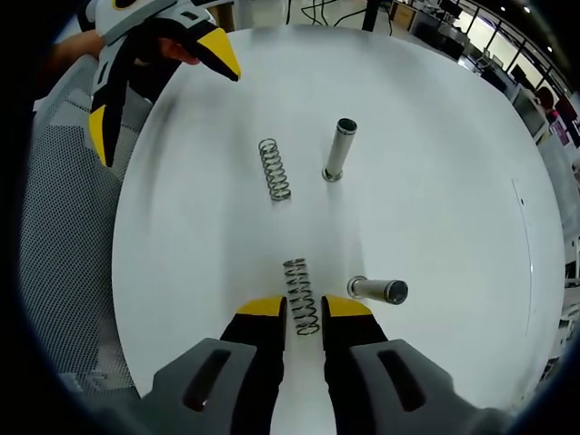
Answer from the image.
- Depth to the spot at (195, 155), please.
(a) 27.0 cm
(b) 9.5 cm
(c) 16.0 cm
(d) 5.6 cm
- c
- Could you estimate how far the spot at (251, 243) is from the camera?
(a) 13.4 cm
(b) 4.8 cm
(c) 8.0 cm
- a
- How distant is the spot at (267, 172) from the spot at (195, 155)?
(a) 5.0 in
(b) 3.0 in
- b
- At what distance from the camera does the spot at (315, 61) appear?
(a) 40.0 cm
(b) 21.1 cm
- b
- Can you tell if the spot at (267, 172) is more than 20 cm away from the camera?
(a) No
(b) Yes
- a
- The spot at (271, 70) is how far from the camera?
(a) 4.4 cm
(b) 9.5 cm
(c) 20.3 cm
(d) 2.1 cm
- c
